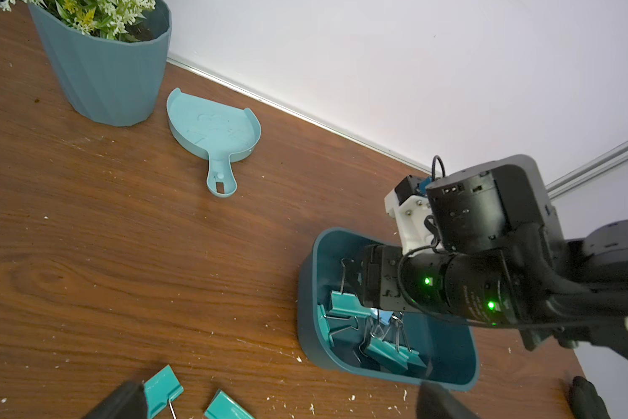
Input: I want to know the distance between the gripper fingertips and the light-teal dustpan at (219, 131). Answer in cm. Round it.
Output: About 41 cm
Input: Where's the teal binder clip at (227, 417) relative to the claw, left or right?
Output: Left
Input: How far is the teal binder clip at (227, 417) beyond where the jaws currently end, along the gripper axis (cm)? Round it.
Output: About 10 cm
